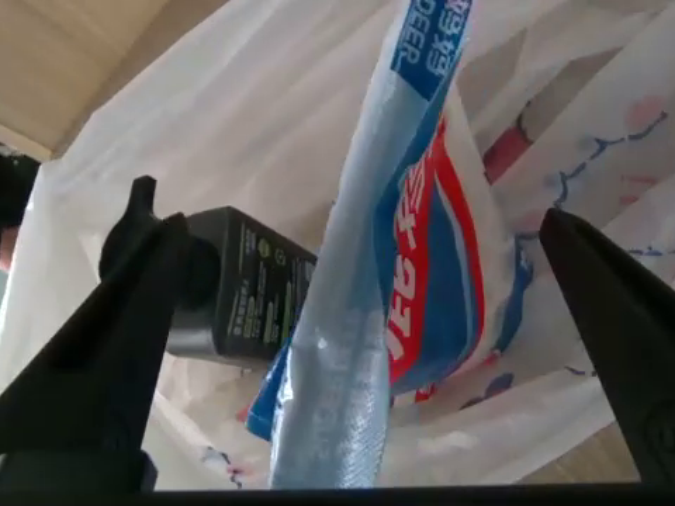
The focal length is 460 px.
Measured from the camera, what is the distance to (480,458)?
0.164 m

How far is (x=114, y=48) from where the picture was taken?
50.4 cm

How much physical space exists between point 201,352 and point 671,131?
0.745 ft

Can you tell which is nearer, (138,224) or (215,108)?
(138,224)

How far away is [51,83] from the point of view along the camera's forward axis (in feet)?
1.609

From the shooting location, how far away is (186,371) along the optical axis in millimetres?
281

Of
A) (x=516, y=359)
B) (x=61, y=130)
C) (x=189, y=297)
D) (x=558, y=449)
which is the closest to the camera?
(x=558, y=449)

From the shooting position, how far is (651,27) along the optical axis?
0.218m

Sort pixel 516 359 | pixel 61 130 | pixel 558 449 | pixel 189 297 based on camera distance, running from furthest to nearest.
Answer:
1. pixel 61 130
2. pixel 516 359
3. pixel 189 297
4. pixel 558 449

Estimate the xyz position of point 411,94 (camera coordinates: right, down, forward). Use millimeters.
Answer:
(15, -32, 92)

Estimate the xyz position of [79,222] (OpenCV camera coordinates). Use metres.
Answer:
(-0.110, -0.013, 0.193)

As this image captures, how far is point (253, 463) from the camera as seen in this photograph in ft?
0.715

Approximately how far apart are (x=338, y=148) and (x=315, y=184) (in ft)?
0.083

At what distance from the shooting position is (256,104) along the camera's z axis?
213 mm

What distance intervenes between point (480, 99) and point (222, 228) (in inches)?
6.27

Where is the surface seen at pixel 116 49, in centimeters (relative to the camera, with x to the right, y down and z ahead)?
(-24.7, -22.7, 50.4)

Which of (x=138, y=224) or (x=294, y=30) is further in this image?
(x=294, y=30)

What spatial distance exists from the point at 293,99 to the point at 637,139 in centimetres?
16.4

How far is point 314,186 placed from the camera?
0.269 meters

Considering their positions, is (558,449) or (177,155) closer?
(558,449)

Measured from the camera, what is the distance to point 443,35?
9.3 cm

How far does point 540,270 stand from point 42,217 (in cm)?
22.1

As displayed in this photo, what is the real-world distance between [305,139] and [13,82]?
408 mm
